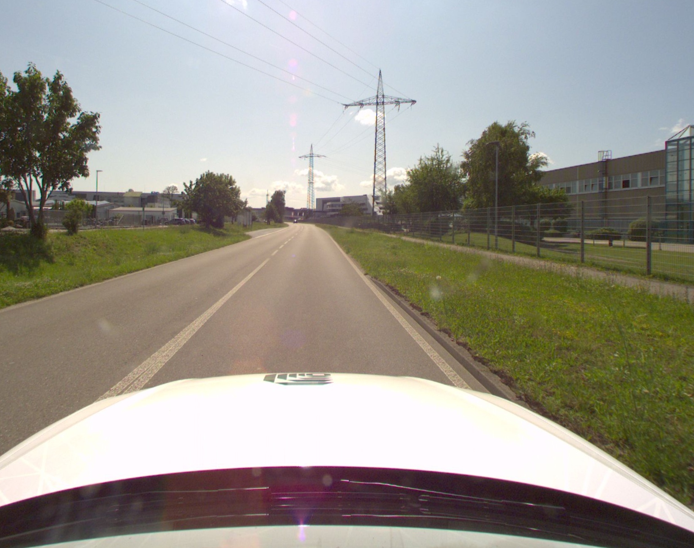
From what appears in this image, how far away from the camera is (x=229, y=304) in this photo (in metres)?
7.35

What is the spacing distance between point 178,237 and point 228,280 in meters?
18.3

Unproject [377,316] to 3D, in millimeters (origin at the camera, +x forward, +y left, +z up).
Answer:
(6770, -436, -630)

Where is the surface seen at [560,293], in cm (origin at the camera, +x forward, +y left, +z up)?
(794, -368, -28)

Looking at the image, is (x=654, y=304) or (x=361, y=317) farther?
(x=654, y=304)

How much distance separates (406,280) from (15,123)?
14771 millimetres

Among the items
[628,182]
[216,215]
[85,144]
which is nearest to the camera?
[85,144]

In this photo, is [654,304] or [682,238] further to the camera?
[682,238]

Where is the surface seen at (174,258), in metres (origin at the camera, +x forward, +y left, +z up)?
(15.52, 6.83, 0.59)

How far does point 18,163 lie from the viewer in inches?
512

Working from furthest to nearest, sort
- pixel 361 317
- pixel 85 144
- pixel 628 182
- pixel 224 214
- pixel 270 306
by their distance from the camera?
pixel 628 182, pixel 224 214, pixel 85 144, pixel 270 306, pixel 361 317

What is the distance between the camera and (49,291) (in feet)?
26.6

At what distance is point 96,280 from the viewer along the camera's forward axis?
9.79 meters

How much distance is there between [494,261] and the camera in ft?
44.3

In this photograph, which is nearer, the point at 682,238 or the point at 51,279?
the point at 51,279

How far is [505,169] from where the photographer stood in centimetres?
2951

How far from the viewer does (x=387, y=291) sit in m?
8.71

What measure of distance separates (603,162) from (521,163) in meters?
36.7

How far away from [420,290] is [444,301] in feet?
5.07

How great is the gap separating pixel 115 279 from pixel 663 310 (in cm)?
1140

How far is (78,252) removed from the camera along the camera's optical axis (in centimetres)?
1471

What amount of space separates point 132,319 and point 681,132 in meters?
56.3

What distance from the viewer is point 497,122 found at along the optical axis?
1472 inches
